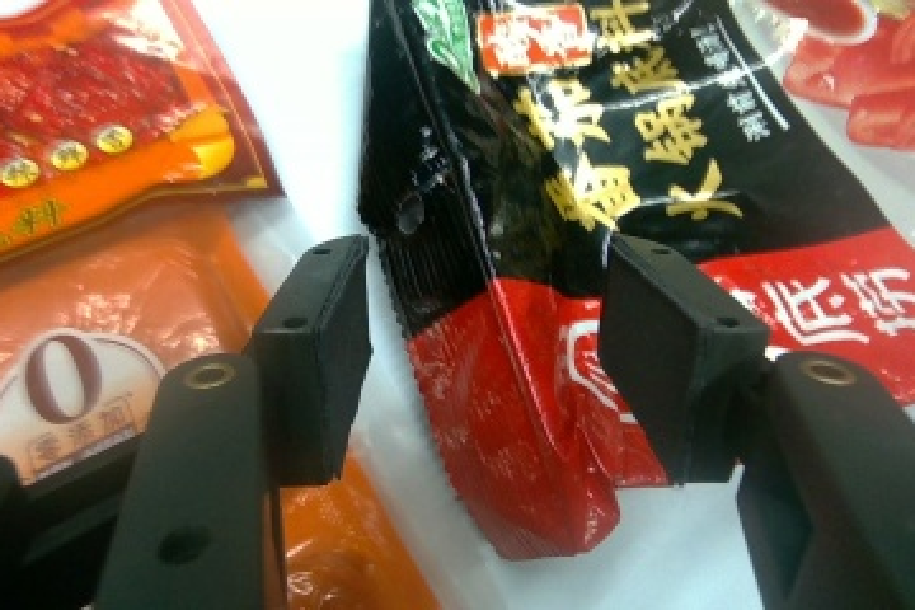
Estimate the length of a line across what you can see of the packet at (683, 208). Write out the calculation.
Actual size ≈ 12.1 cm
Edges: (395, 304), (861, 150)
Size in pixels = √((861 - 395)² + (304 - 150)²) = 491 px
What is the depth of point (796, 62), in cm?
14.6
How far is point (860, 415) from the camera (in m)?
0.064
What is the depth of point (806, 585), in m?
0.059
